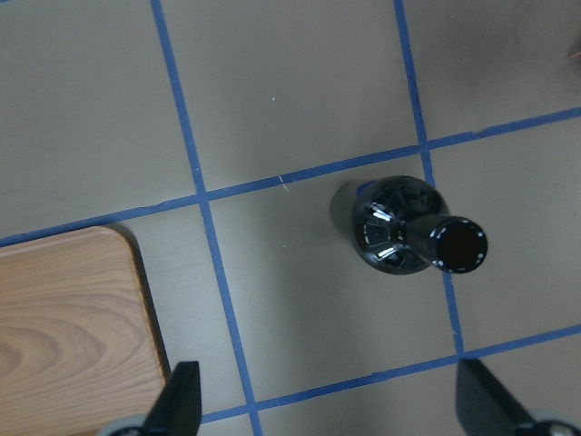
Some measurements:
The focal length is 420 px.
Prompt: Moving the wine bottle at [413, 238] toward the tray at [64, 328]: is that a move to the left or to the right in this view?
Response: Left.

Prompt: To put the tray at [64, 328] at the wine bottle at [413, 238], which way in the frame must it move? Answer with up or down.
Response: Up.

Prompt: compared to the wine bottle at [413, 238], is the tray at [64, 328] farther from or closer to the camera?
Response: Farther.

